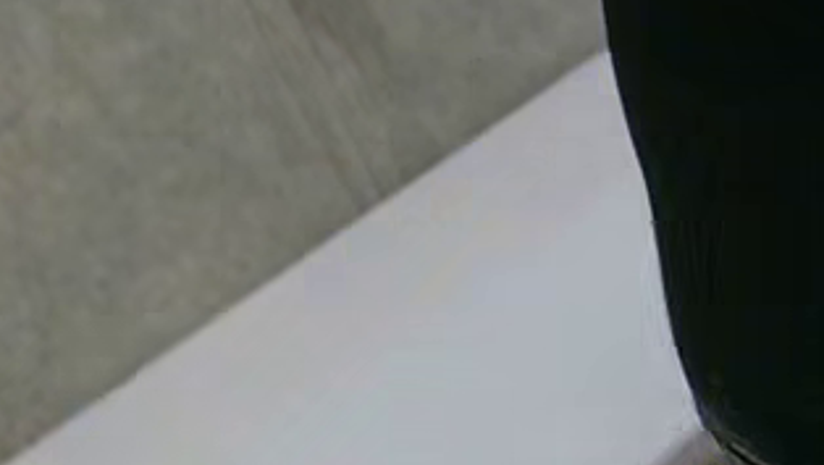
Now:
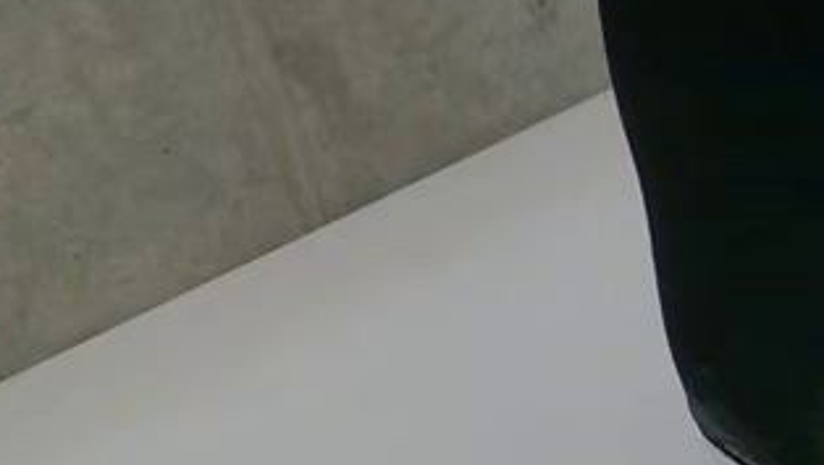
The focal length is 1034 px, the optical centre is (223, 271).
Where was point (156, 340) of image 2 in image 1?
[215, 367]
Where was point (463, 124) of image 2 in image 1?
[519, 62]
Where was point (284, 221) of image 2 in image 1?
[335, 204]
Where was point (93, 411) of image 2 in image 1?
out of view
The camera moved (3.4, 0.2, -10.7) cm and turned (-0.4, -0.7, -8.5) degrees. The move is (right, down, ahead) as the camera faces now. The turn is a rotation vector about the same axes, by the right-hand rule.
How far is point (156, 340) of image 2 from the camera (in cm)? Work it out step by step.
Match in image 1: (215, 367)
Lens distortion: small
Corrected for the turn = (215, 367) rotated by (0.4, 0.7, 8.5) degrees = (214, 358)
Shift in x = 214 - 156 = 58 px
Pixels from centre = 214 - 223 = -9 px
Depth = (focal length * move right - pixels from centre * move ahead) / shift = (1034 * 3.4 - (-9) * (-10.7)) / 58 = (3515.6 - 96.3) / 58 = 3419.3 / 58 = 59.0 cm
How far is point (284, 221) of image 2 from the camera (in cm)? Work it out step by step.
Match in image 1: (335, 204)
Lens distortion: small
Corrected for the turn = (335, 204) rotated by (0.4, 0.7, 8.5) degrees = (357, 215)
Shift in x = 357 - 284 = 73 px
Pixels from centre = 357 - 223 = 134 px
Depth = (focal length * move right - pixels from centre * move ahead) / shift = (1034 * 3.4 - 134 * (-10.7)) / 73 = (3515.6 - (-1433.8)) / 73 = 4949.4 / 73 = 67.8 cm
